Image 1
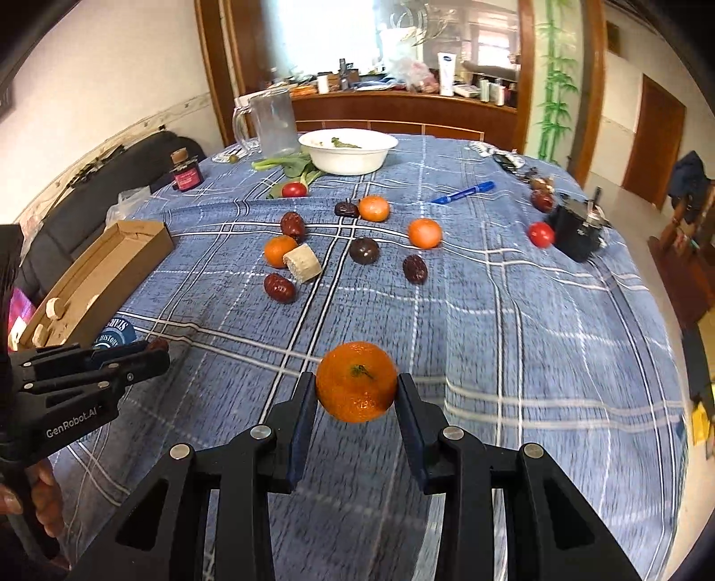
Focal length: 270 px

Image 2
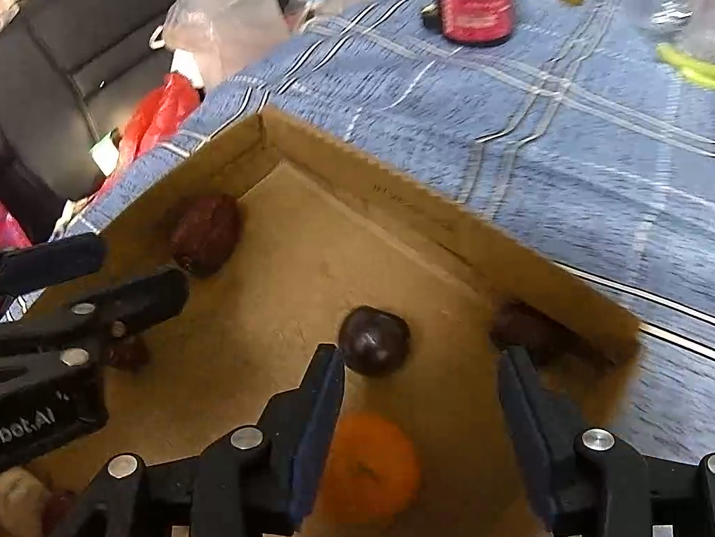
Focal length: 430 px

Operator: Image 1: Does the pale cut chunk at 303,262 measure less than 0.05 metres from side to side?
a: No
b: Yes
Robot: b
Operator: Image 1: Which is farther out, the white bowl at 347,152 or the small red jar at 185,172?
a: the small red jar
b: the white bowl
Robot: a
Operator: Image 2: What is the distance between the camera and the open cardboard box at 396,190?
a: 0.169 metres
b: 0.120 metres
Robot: a
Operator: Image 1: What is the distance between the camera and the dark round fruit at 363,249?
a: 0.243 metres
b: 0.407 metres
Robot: a
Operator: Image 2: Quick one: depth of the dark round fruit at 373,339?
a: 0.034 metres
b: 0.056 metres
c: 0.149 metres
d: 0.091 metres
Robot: c
